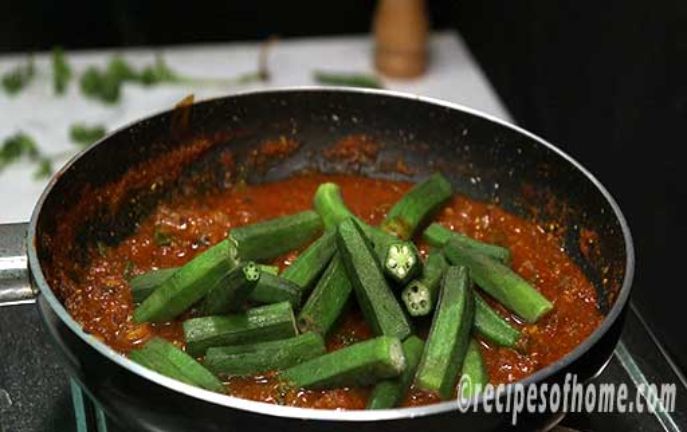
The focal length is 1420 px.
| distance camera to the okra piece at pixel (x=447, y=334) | 0.61 m |
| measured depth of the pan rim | 0.53 m |
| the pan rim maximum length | 0.23 m |
